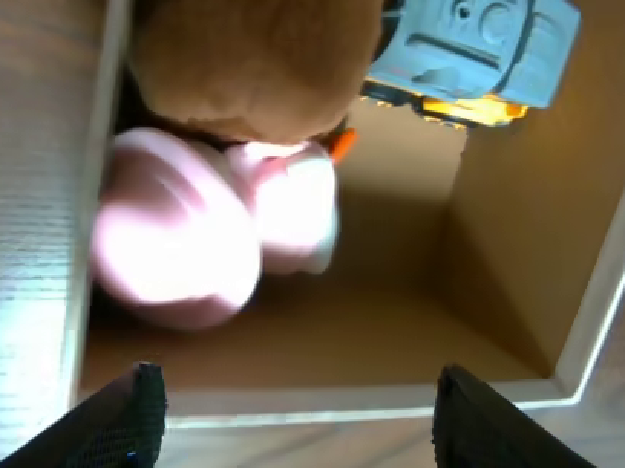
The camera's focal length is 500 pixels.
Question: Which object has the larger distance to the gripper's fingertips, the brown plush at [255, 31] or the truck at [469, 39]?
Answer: the truck

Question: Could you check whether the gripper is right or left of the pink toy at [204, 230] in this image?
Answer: right

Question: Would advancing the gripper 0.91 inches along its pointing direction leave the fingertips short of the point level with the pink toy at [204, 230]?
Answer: yes

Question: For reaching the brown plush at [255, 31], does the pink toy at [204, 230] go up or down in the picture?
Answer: up

